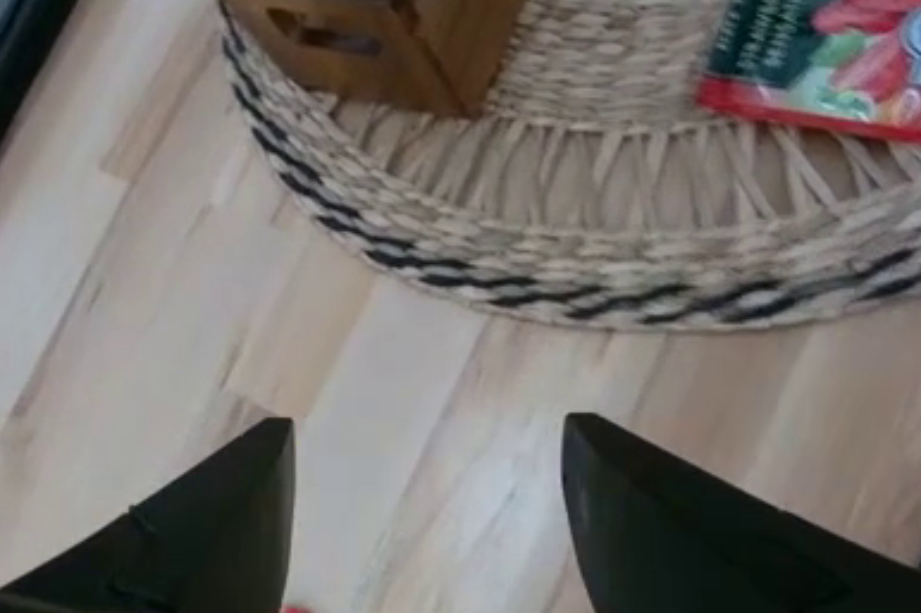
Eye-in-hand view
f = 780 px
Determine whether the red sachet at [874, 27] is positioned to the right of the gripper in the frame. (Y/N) Y.
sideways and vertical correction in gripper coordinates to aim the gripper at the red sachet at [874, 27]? 5.3 inches right, then 2.3 inches up.
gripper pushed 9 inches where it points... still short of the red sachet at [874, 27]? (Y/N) N.
